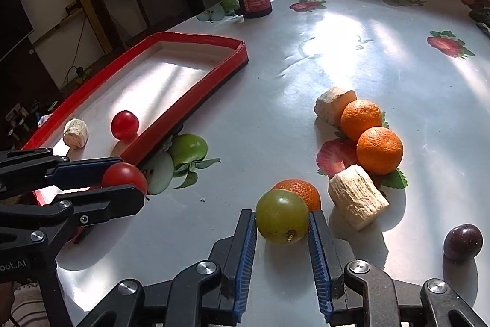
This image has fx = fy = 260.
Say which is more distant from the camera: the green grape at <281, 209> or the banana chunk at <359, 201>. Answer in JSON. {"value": "banana chunk"}
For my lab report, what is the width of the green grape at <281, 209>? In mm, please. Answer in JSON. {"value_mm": 24}
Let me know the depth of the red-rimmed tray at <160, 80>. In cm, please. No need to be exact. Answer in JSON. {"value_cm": 33}
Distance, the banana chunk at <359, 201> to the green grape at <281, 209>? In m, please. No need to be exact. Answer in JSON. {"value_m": 0.06}
